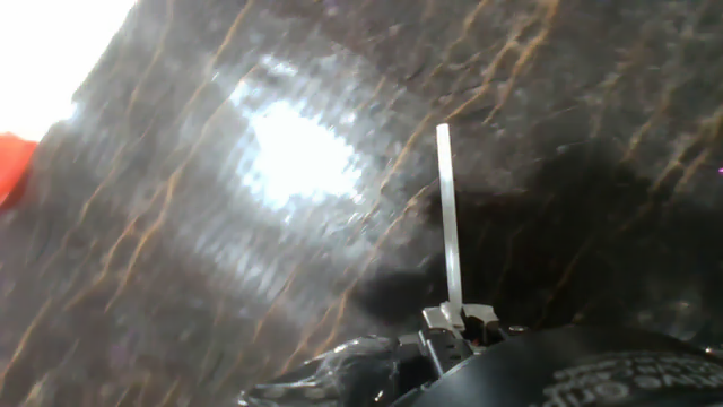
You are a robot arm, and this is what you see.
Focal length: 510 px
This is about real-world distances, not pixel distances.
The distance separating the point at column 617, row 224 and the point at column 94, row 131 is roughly 15 inches.
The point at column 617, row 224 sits 15 inches from the camera.
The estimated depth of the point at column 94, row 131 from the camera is 15 inches.
